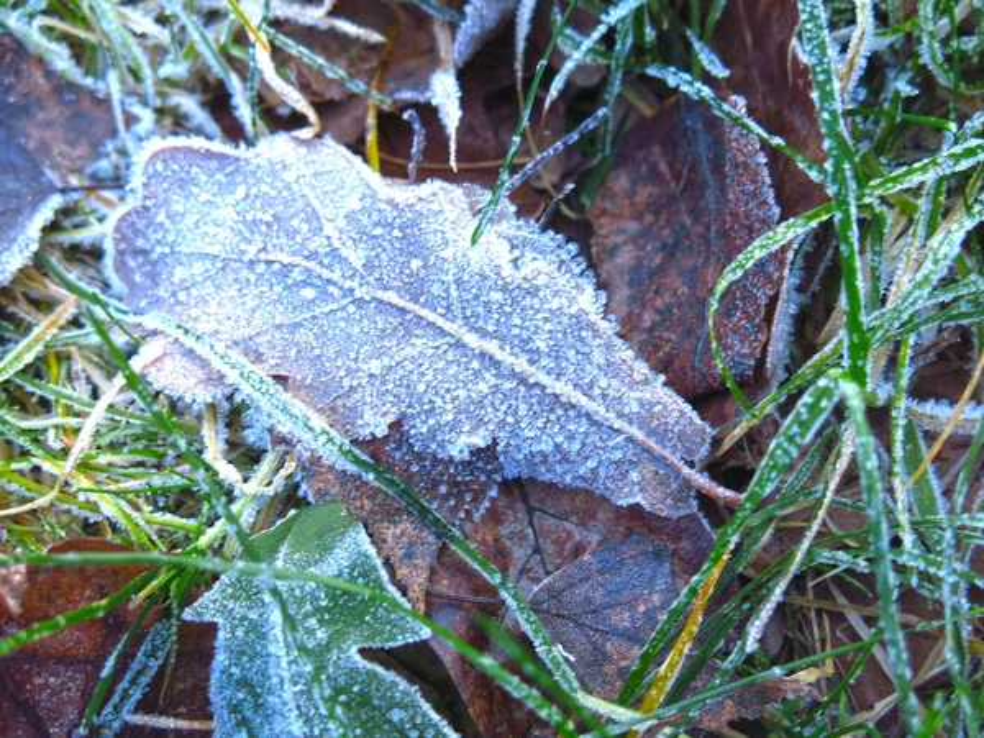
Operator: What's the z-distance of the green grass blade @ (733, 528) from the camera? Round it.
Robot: Roughly 15cm from the viewpoint.
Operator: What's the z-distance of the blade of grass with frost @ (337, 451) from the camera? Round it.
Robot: Roughly 16cm from the viewpoint.
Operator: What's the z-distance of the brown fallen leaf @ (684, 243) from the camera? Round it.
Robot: Roughly 18cm from the viewpoint.
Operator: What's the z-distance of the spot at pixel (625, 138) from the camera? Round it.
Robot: Roughly 19cm from the viewpoint.
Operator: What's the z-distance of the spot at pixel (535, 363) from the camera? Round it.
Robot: Roughly 16cm from the viewpoint.
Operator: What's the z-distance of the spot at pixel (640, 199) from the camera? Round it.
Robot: Roughly 19cm from the viewpoint.
